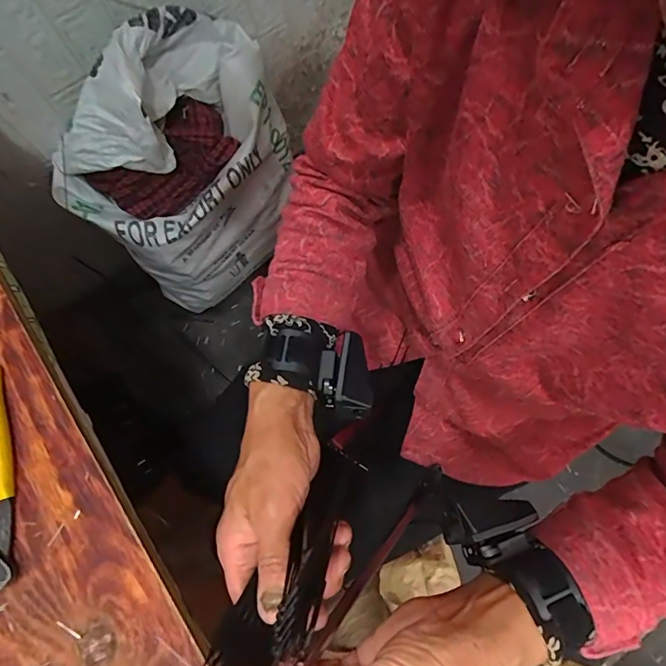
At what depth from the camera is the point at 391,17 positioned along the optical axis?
0.242 meters

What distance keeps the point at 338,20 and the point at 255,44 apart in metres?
0.355

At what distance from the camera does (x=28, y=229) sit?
3.243ft

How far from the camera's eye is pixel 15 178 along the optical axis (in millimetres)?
852

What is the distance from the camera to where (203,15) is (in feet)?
2.504

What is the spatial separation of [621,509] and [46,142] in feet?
3.417

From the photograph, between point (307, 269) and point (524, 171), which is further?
point (307, 269)

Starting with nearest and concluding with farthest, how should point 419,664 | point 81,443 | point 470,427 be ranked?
1. point 419,664
2. point 81,443
3. point 470,427

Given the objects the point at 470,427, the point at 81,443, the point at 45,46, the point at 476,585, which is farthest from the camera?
the point at 45,46

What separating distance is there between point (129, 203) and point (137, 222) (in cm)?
3.9

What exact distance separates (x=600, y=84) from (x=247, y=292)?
1.106 metres

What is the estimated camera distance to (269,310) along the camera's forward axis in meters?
0.333

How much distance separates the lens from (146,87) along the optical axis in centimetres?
71.5

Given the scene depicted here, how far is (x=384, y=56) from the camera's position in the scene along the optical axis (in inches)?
9.90

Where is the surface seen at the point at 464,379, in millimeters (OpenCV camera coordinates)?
(126, 45, 419)

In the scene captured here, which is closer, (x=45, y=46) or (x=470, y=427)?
(x=470, y=427)

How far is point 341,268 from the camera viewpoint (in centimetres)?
34.9

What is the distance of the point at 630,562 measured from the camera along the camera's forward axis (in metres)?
0.277

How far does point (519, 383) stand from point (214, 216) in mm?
718

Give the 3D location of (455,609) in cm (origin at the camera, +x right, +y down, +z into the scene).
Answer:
(7.5, 16.9, 26.6)

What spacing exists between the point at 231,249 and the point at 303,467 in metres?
0.798

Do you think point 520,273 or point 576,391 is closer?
point 520,273

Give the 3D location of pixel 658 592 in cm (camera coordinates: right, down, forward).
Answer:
(20.4, 16.3, 27.3)
